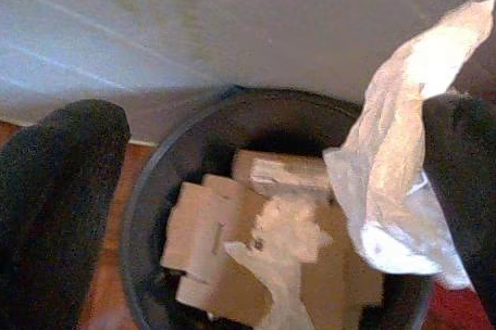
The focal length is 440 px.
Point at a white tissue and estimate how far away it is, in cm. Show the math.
Position in the image: (398, 230)
Opposite edges: (392, 272), (412, 39)
Apparent size = sqrt((412 - 392)**2 + (272 - 39)**2) = 234 px
Real size ~ 6.1 cm
Depth = focal length * real size / apparent size = 440 * 6.1 / 234 = 11.5 cm
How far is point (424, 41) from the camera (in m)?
0.111
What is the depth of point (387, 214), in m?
0.104
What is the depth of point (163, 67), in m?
0.410
